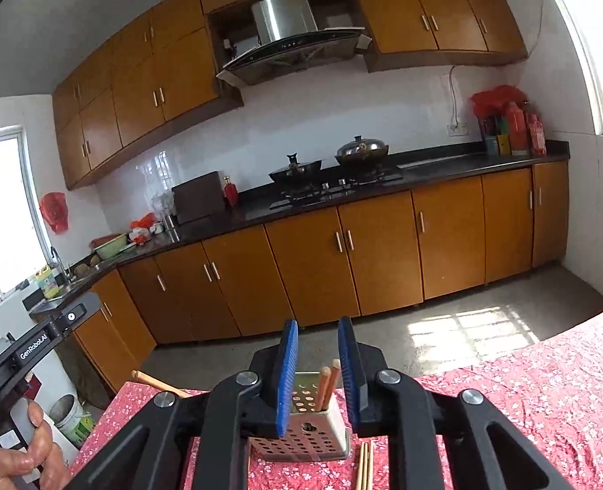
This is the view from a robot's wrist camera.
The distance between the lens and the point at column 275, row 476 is 0.283 metres.
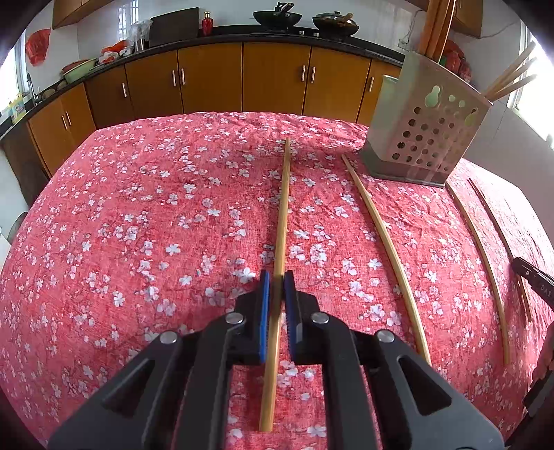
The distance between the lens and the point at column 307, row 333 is 0.074 metres.
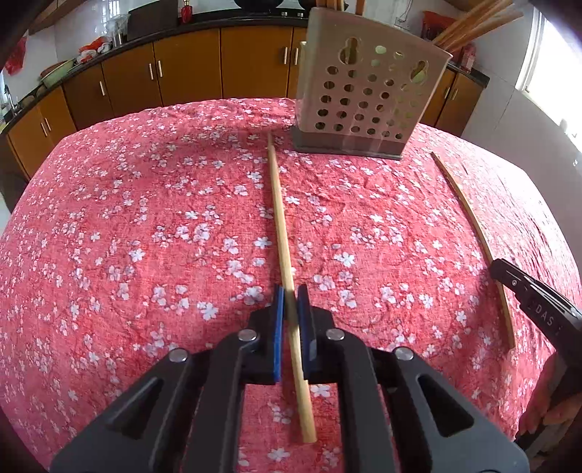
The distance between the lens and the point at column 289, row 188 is 0.180 metres.
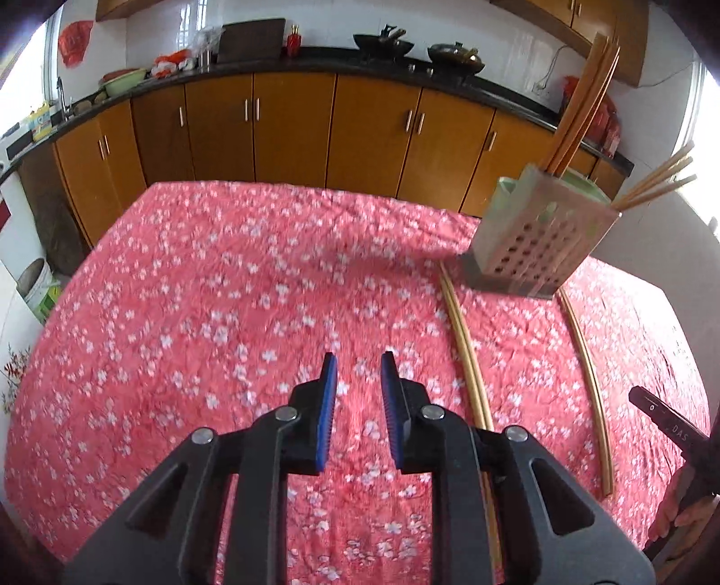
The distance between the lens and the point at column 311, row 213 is 0.312 metres.
